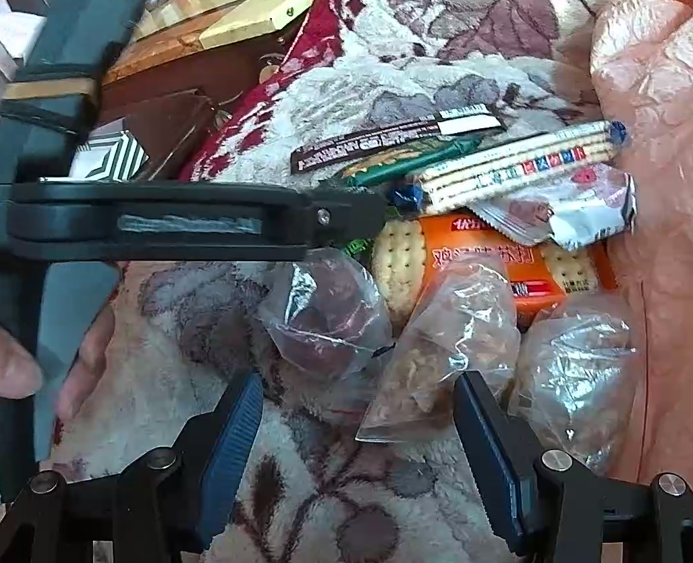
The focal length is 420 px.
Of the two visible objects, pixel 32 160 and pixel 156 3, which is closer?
pixel 32 160

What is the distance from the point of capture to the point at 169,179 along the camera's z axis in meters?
0.360

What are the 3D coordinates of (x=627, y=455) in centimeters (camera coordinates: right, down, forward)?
(10.5, 6.5, 12.0)

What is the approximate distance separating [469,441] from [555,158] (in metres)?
0.136

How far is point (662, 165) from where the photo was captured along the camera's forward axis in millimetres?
135

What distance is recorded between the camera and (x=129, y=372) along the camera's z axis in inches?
8.87

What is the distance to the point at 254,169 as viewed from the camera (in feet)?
0.949

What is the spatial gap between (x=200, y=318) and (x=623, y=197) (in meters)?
0.210

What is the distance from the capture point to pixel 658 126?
0.146 m

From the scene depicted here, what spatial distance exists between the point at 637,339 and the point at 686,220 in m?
0.053

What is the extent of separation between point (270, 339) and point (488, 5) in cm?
34.6

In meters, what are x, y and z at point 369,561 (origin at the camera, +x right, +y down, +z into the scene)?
(0.009, 0.111, 0.138)

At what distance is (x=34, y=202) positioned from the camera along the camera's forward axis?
74mm

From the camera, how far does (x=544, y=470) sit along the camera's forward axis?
73mm

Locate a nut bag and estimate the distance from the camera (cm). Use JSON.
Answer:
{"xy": [449, 354], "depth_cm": 12.5}

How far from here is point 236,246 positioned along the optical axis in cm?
10.5

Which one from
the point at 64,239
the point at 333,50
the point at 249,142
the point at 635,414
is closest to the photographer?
the point at 64,239

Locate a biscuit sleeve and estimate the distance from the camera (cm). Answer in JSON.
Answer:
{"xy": [523, 165], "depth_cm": 16.9}

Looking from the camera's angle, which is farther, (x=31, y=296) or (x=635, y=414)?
(x=635, y=414)

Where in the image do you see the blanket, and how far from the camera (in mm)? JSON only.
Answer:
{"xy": [362, 516], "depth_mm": 150}
